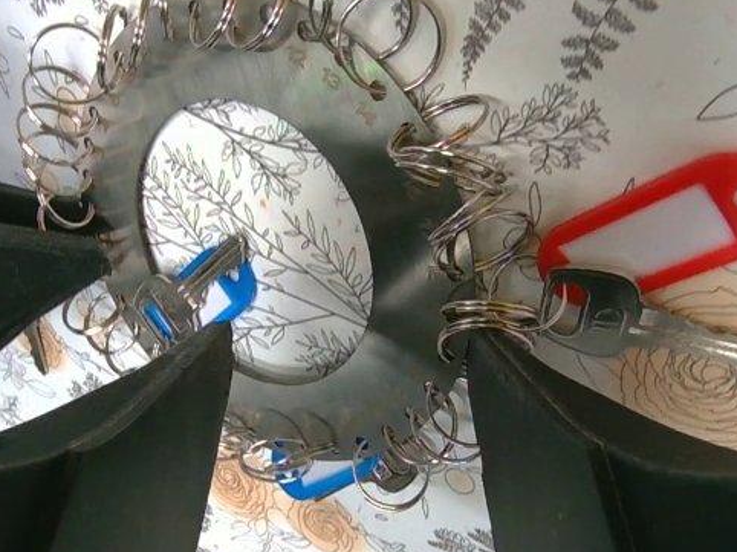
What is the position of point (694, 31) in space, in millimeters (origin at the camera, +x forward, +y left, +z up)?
(106, -58, 44)

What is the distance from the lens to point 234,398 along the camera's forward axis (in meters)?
0.201

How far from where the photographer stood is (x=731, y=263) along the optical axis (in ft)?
0.391

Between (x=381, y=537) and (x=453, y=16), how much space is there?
0.163m

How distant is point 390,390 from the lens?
0.170 meters

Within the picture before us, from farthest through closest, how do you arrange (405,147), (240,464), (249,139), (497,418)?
(240,464) > (249,139) > (405,147) > (497,418)

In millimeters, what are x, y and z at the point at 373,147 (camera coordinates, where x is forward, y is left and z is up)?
(142, -1, 30)

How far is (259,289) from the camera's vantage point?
0.183 meters

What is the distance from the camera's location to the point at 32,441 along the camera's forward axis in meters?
0.075

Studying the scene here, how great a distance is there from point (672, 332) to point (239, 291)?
118 mm

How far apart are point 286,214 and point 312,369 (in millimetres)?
50

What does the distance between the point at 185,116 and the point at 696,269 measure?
13.4 cm

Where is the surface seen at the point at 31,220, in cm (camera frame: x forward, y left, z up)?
(19.2, 11.0, 1.8)

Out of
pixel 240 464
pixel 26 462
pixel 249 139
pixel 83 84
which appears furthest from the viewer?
pixel 240 464

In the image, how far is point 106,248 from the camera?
202mm

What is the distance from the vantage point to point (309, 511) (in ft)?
0.710

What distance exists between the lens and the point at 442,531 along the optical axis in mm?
188

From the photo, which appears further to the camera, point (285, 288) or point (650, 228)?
point (285, 288)

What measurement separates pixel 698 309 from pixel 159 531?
111mm

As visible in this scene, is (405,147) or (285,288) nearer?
(405,147)

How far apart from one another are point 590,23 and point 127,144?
0.136m

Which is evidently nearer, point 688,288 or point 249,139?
point 688,288

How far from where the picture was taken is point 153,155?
0.180 metres
